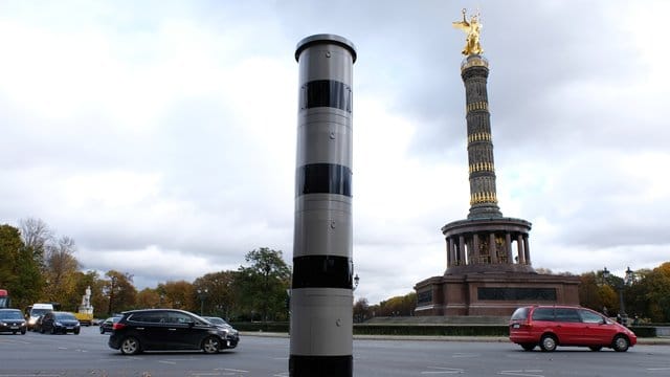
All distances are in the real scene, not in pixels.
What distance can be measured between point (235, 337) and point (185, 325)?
7.59 feet

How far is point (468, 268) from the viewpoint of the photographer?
57156 mm

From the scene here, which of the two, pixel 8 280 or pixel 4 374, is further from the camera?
pixel 8 280

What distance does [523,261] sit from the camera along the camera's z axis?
59156 mm

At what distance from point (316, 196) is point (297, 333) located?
5.54 feet

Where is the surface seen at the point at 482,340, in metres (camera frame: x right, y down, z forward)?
(8.26, 8.56, 30.66)

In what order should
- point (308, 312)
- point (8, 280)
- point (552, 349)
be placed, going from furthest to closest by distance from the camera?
point (8, 280), point (552, 349), point (308, 312)

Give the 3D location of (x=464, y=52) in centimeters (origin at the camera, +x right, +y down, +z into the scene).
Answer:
(1674, -1755, 7062)

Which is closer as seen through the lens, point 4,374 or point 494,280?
point 4,374

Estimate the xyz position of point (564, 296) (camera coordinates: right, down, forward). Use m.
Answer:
(21.70, 10.23, 51.53)

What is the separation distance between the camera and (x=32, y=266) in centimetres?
7125

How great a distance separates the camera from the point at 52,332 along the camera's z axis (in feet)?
131

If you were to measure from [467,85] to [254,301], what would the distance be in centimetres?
3835

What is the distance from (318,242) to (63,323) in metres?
38.8

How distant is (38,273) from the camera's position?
7212cm

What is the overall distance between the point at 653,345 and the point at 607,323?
10336mm

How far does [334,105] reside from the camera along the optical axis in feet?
23.5

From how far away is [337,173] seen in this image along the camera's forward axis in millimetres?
6941

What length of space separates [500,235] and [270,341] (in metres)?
35.9

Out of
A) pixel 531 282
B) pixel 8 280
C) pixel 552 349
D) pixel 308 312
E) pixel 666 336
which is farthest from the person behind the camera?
pixel 8 280

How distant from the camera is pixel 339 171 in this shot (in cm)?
698

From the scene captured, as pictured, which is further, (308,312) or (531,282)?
(531,282)

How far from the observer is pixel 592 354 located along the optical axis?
1997 centimetres
